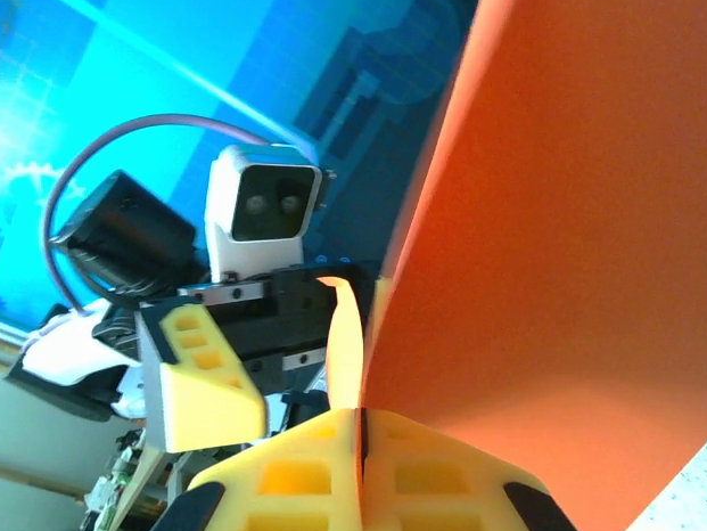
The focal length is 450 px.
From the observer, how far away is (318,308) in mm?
252

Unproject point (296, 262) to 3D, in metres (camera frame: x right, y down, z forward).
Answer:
(-0.033, -0.002, 0.262)

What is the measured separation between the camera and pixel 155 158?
0.698m

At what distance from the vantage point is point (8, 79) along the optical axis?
0.654 meters

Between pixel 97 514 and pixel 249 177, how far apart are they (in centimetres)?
286.7

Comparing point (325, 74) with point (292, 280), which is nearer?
point (292, 280)

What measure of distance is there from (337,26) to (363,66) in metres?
0.070

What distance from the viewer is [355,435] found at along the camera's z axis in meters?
0.076

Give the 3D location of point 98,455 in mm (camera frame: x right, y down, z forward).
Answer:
(-1496, 1113, 2594)

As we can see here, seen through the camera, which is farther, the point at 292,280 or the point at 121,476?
the point at 121,476

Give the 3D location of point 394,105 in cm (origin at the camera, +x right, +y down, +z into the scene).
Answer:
(6.8, -26.6, 74.1)

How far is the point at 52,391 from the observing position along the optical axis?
1.554ft

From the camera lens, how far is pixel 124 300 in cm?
30.8

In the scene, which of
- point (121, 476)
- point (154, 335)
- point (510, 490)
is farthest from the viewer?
point (121, 476)

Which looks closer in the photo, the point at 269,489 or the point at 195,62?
the point at 269,489

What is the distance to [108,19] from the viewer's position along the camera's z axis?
0.637m

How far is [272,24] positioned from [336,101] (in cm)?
14.6

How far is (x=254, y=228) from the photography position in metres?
0.221

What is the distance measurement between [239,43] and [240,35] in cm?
1.1

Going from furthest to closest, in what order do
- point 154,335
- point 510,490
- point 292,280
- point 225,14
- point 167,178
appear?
1. point 167,178
2. point 225,14
3. point 292,280
4. point 154,335
5. point 510,490

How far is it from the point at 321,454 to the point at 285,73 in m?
0.718

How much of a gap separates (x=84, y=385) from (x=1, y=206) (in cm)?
42.5

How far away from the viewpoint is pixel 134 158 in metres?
0.692
